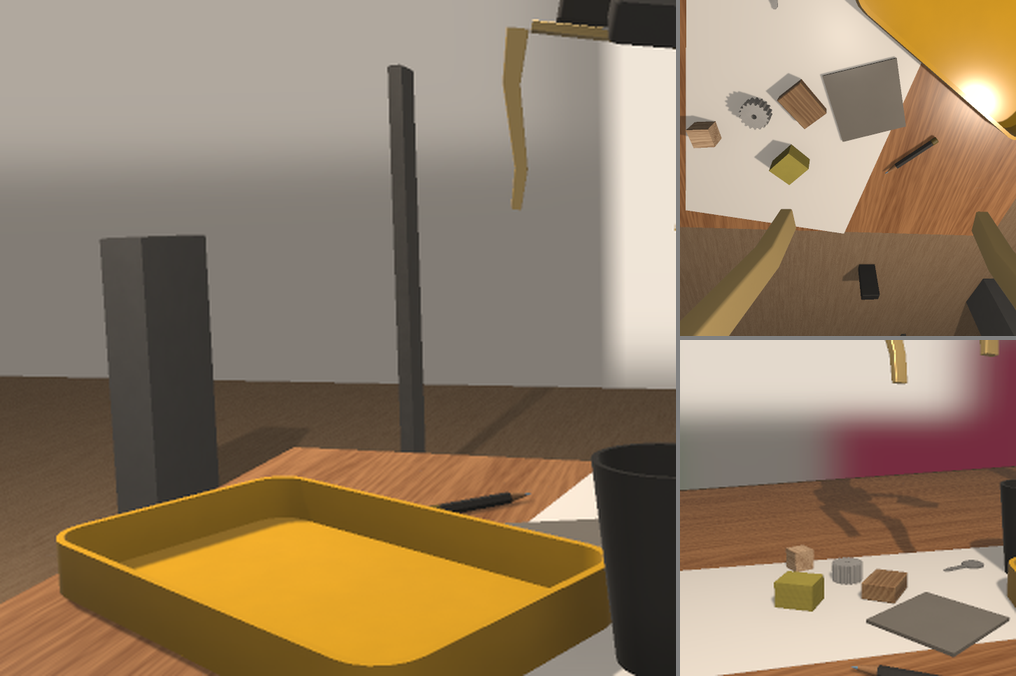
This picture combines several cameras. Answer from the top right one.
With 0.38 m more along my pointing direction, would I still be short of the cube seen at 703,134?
nope
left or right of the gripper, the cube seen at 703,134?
left
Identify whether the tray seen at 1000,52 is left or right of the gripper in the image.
right
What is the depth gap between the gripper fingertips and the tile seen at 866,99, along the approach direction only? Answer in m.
0.224 m
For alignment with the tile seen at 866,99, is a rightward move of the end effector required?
nope
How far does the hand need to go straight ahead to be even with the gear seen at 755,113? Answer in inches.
7.1 in
